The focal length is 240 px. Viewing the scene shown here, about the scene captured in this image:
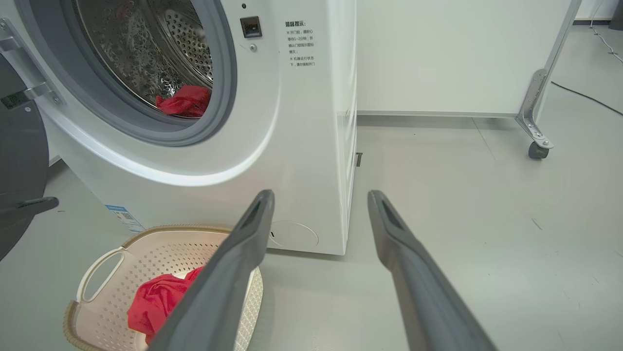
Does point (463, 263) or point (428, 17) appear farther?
point (428, 17)

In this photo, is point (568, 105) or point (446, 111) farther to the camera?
point (568, 105)

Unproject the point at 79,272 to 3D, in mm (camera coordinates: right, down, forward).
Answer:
(-585, 209, 582)

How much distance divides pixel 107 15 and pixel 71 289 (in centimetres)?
61.9

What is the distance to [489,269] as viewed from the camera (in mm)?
480

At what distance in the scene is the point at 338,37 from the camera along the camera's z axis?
0.873 feet

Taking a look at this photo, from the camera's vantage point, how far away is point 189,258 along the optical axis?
0.513 metres

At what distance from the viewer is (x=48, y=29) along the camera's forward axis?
32.1 cm

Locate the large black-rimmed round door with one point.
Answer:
[22, 156]

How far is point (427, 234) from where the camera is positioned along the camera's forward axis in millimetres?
563

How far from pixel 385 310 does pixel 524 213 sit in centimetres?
44.6

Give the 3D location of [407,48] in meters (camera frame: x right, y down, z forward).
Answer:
(0.300, -0.438, 0.728)

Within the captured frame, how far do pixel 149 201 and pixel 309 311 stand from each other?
0.397 metres

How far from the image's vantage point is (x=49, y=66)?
1.139ft

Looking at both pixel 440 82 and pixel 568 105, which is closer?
pixel 440 82

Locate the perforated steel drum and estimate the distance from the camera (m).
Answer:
[141, 59], 0.569 m

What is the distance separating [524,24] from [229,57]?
81.1 cm

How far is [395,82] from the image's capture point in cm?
80.5

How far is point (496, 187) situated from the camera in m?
0.652
